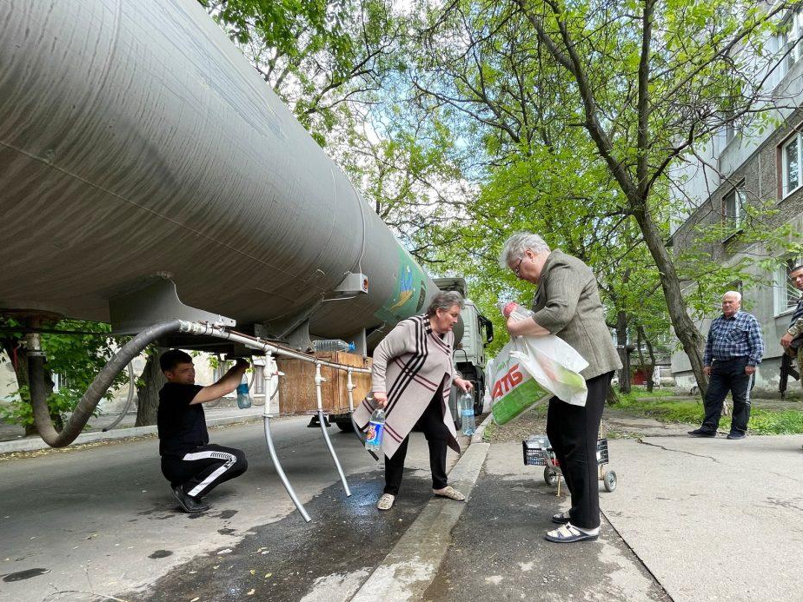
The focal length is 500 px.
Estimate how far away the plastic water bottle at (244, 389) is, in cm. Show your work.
Edge pixels: (244, 374), (249, 408)
Real size ≈ 24.7 cm
Size in pixels = sqrt((249 - 244)^2 + (408 - 374)^2) = 34 px
Distance from the camera = focal length * real size / size in pixels = 500 * 24.7 / 34 = 363.2 cm
